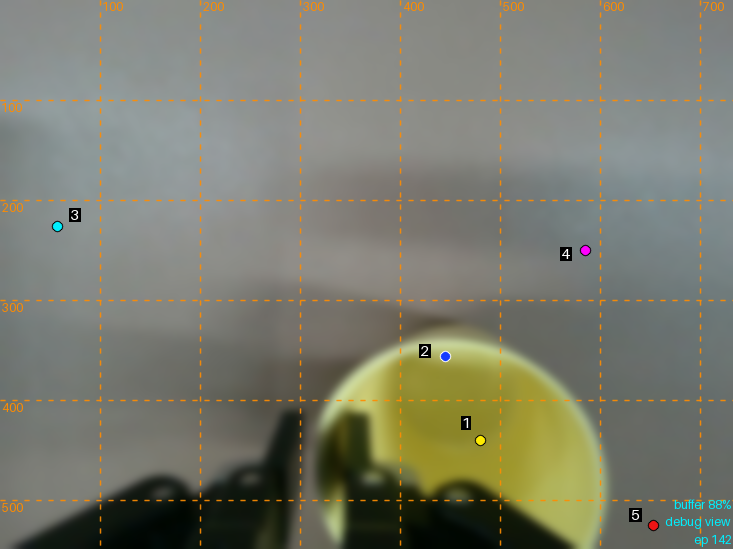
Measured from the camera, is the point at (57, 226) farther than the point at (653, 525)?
nope
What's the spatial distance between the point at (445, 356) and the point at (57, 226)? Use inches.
6.6 inches
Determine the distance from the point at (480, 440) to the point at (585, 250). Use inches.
They're about 3.6 inches apart.
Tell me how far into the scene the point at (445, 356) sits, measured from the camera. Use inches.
Estimated at 8.2 inches.
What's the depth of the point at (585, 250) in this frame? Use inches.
The point at (585, 250) sits about 8.3 inches away.
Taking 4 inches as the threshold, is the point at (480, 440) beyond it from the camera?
yep
